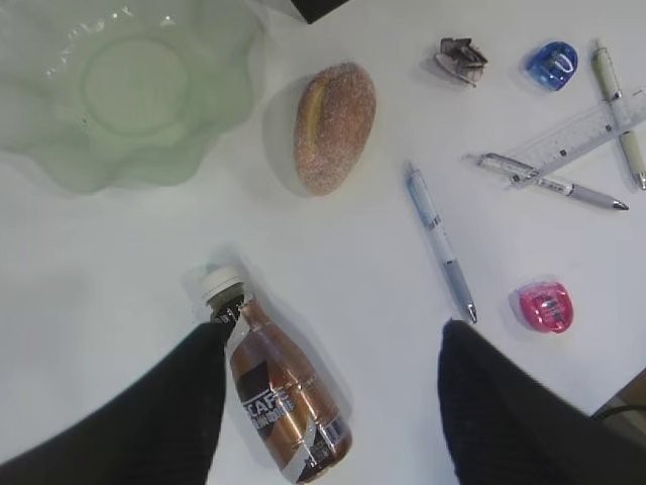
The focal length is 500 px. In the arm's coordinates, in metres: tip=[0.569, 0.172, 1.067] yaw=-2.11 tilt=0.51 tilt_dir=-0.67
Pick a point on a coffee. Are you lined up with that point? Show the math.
Coffee: at (284, 399)
Going straight down, the gripper lands at: (301, 313)
Offset right in the image ≈ -0.014 m
Offset up in the image ≈ -0.057 m
Image right, in the arm's axes = (cos(yaw), sin(yaw)) = (cos(-2.11), sin(-2.11)) = (-0.513, -0.858)
Image up, in the arm's axes = (-sin(yaw), cos(yaw)) = (0.858, -0.513)
Move = offset right · image right + offset up · image up = -0.014 · (-0.513, -0.858) + (-0.057) · (0.858, -0.513) = (-0.042, 0.041) m
Target = tip + move = (0.569, 0.172) + (-0.042, 0.041) = (0.527, 0.213) m
Length of the move = √((-0.042)² + 0.041²) = 0.059 m
Lined up (within 0.02 m)? 0.059 ≥ 0.02, so no
